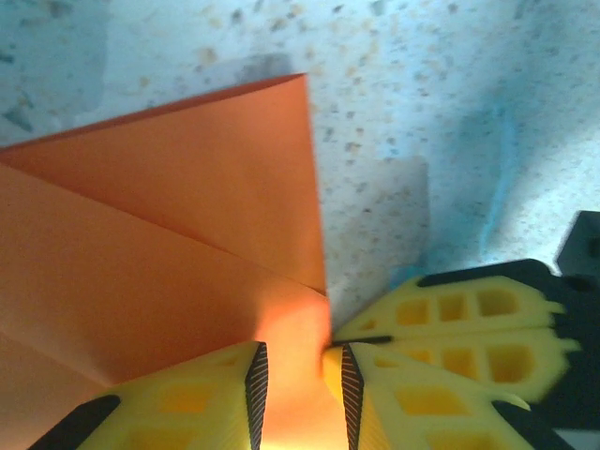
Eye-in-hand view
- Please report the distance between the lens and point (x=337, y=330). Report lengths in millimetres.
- That's 120 mm.
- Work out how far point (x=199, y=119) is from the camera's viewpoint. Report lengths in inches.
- 2.6 in or so.
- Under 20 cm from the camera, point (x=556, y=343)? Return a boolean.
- True
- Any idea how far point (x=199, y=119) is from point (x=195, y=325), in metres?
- Looks like 0.045 m.
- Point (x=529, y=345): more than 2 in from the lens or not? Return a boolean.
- True
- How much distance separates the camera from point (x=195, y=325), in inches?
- 3.2 in or so.
